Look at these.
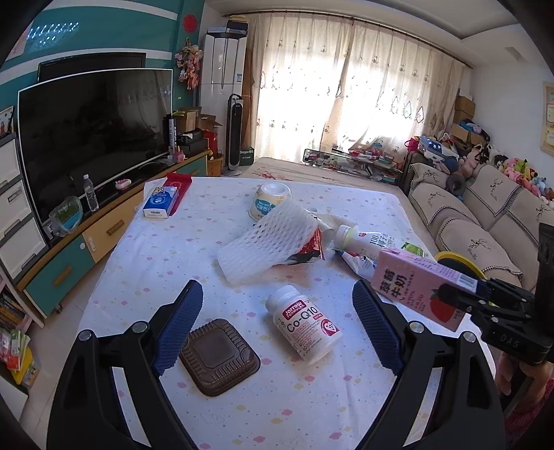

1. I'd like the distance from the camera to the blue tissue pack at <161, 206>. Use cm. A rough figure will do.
36
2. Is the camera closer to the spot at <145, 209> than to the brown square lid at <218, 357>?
no
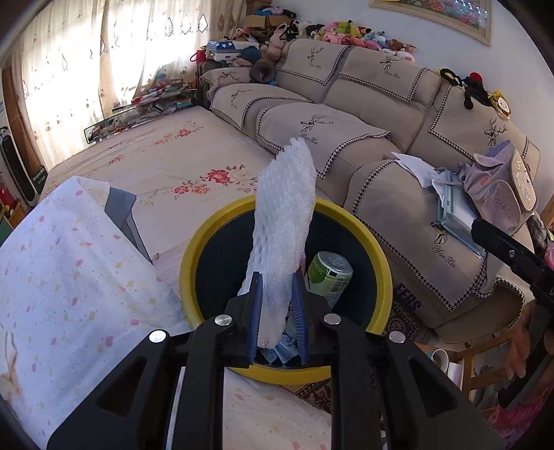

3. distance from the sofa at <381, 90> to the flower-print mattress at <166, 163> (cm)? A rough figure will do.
142
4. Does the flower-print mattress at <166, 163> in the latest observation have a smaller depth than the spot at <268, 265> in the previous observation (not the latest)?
no
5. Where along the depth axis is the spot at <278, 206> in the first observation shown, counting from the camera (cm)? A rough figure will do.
32
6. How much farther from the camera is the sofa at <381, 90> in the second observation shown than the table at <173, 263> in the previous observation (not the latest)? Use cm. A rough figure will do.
73
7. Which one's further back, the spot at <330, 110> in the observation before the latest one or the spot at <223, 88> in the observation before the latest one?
spot at <330, 110> in the observation before the latest one
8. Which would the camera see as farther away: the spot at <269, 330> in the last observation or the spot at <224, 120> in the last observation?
spot at <224, 120> in the last observation
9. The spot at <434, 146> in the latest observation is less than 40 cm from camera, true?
no
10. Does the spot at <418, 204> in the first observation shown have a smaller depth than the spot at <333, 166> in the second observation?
no
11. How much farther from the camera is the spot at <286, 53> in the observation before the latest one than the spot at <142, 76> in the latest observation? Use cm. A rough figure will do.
52
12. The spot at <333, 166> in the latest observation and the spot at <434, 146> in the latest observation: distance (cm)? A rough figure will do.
66
